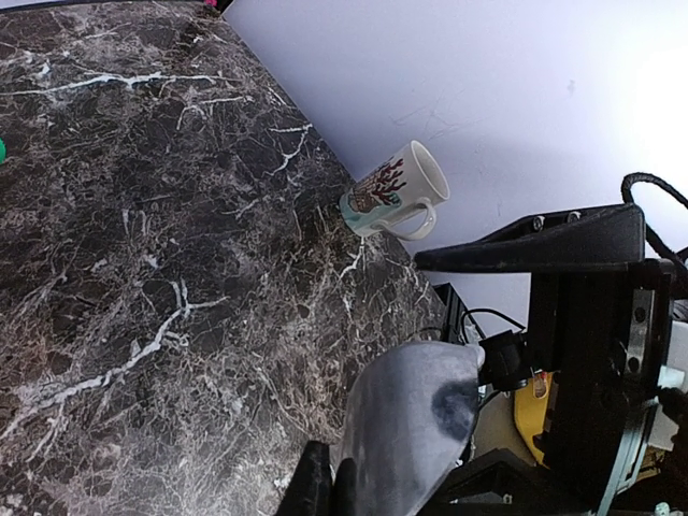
> How far off is pixel (357,86) from whoever took this picture? (Unit: cm) A rough figure will do.
59 cm.
> Please report how much more distance separates the camera from pixel (495,286) than from pixel (281,471). (Unit: cm) A rough figure will do.
43 cm.
> distance from camera to pixel (44,295)? (Unit: cm) A rough figure will do.
20 cm.
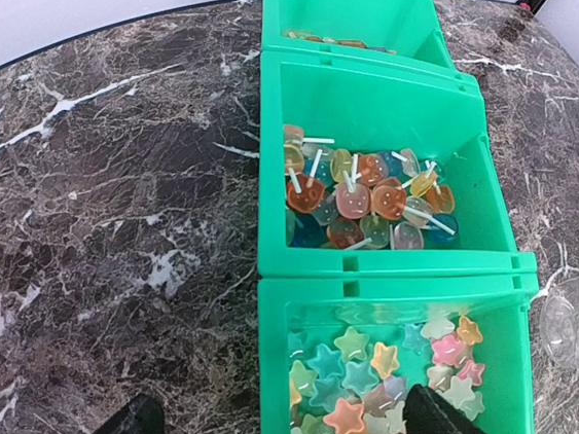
> How far off is pixel (136,433) from whoever took this picture? (Unit: cm) A rough figure will do.
7 cm.
> distance from camera to pixel (253,119)? (Unit: cm) A rough figure will do.
25 cm.
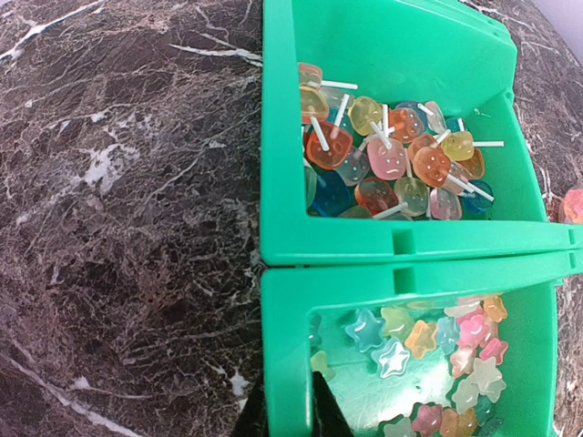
> How far off is pixel (181,359) from whoever took this picture? (Unit: cm) A rough figure will do.
13 cm.
> distance from camera to pixel (170,277)? (Unit: cm) A rough figure will do.
14 cm.
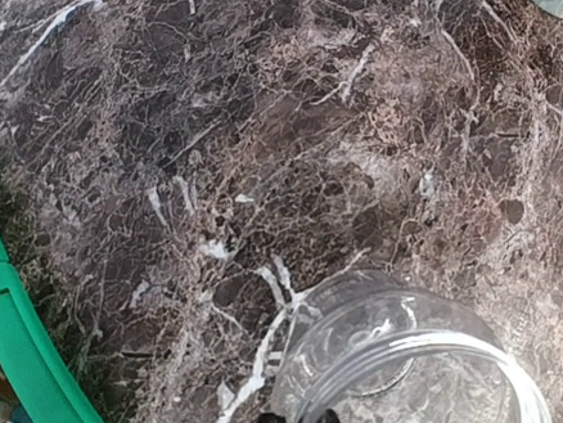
> How far off is pixel (17,12) from whoever took this picture? (Unit: cm) A rough figure will do.
27 cm.
> distance from camera to pixel (8,133)? (Unit: cm) A rough figure will do.
24 cm.
